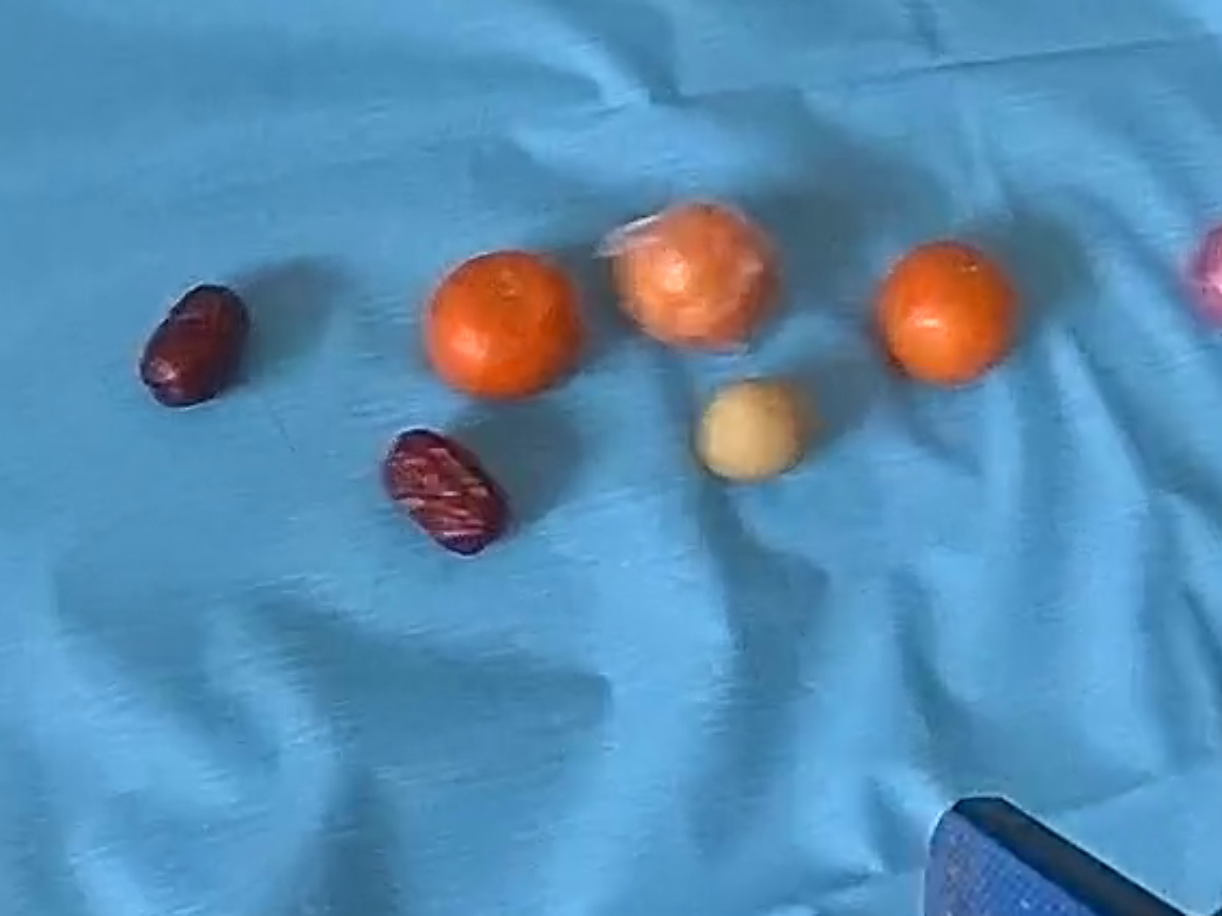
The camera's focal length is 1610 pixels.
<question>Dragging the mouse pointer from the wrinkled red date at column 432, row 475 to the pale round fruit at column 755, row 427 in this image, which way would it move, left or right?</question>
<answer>Right</answer>
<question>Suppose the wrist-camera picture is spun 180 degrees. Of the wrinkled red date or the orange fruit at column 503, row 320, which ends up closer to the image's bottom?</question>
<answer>The orange fruit</answer>
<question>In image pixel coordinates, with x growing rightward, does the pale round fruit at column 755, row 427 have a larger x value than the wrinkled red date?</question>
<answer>Yes</answer>
